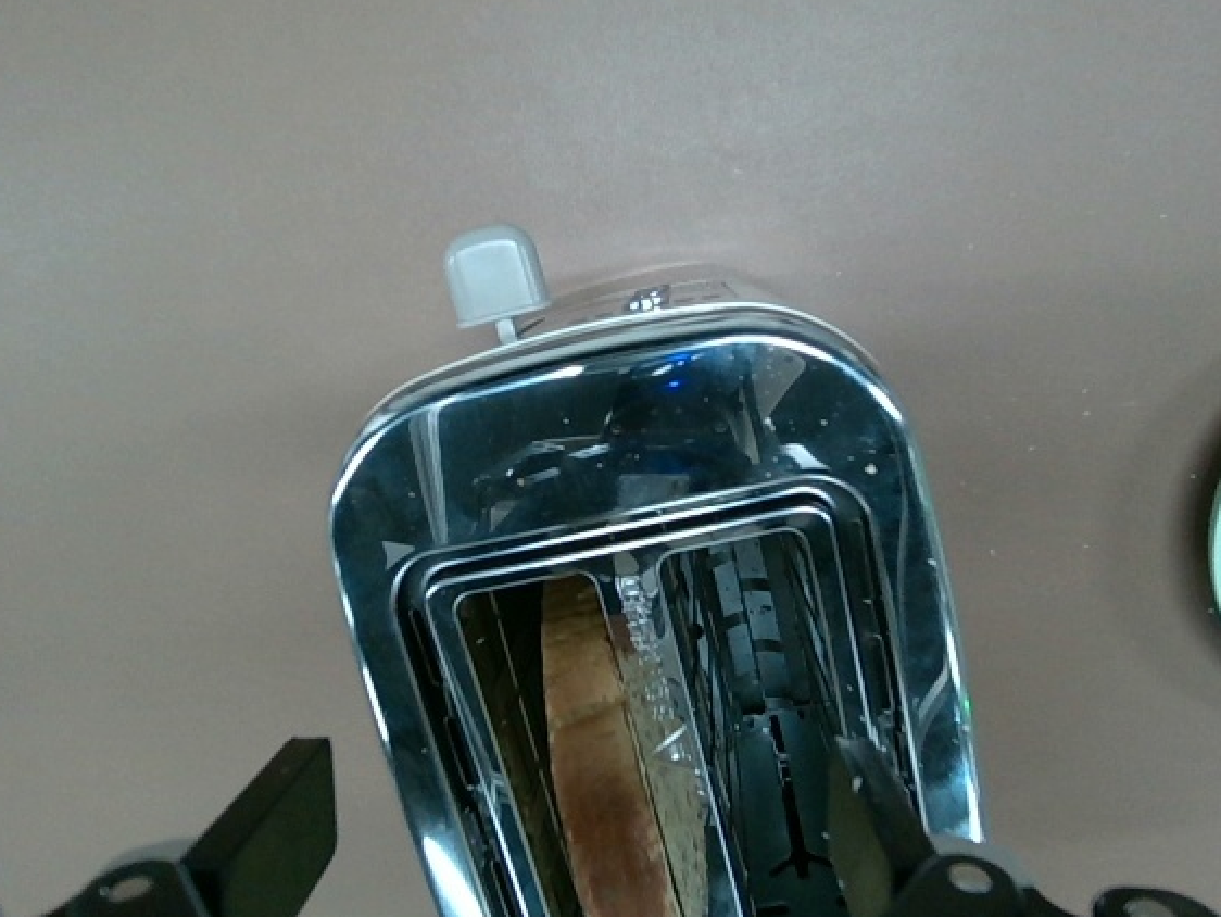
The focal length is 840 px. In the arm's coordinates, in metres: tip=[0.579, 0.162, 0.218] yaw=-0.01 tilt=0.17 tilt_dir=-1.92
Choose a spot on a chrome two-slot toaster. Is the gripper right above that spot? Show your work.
Chrome two-slot toaster: at (642, 563)
Going straight down, the gripper lands at: (603, 655)
Offset right in the picture ≈ 0.010 m
Offset up in the picture ≈ 0.020 m
Picture right, in the arm's axes = (cos(yaw), sin(yaw)) = (cos(-0.01), sin(-0.01)) = (1.000, -0.010)
Picture up, in the arm's axes = (-sin(yaw), cos(yaw)) = (0.010, 1.000)
Move = offset right × picture right + offset up × picture up = 0.010 × (1.000, -0.010) + 0.020 × (0.010, 1.000) = (0.010, 0.020) m
New position = tip + move = (0.579, 0.162) + (0.010, 0.020) = (0.589, 0.182) m
Length of the move = √(0.010² + 0.020²) = 0.022 m
Lined up (within 0.02 m)? 0.022 ≥ 0.02, so no
